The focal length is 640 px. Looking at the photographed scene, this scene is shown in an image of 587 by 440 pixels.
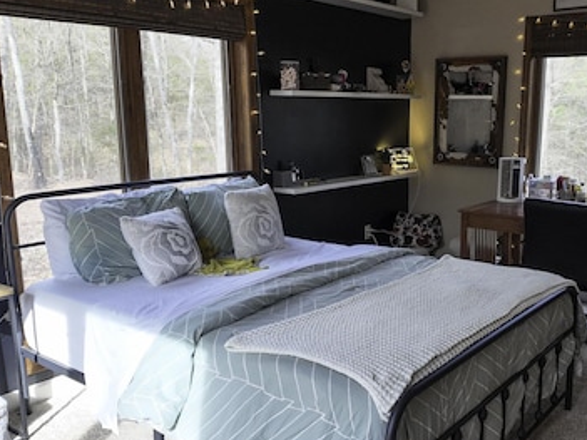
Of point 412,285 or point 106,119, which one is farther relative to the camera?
point 106,119

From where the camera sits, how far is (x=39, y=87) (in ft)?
10.7

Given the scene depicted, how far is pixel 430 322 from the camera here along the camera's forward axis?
2.25 m

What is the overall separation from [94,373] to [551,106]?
3656 millimetres

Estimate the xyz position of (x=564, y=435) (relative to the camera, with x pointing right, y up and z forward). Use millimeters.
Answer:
(1189, -951, 2697)

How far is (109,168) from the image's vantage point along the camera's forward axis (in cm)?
358

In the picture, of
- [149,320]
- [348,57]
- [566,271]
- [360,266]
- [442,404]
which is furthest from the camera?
[348,57]

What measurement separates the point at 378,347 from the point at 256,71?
255cm

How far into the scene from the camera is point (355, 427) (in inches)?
71.4

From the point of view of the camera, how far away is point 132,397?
2436 mm

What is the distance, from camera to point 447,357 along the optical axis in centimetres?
203

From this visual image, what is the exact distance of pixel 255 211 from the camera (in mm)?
3487

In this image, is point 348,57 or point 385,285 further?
point 348,57

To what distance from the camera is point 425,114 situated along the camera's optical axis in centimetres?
532

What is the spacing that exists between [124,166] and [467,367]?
2283 millimetres

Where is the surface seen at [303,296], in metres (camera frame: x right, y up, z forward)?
(0.04, -0.31, 2.64)

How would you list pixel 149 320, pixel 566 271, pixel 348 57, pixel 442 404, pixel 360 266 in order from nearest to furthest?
pixel 442 404 < pixel 149 320 < pixel 360 266 < pixel 566 271 < pixel 348 57

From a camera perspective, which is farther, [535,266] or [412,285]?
[535,266]

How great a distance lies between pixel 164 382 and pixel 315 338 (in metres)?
0.61

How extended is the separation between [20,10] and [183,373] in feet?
6.10

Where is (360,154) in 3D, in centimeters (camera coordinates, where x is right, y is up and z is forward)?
(53, 51, 505)

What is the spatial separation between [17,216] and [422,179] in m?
3.28

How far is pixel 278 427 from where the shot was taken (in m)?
1.99
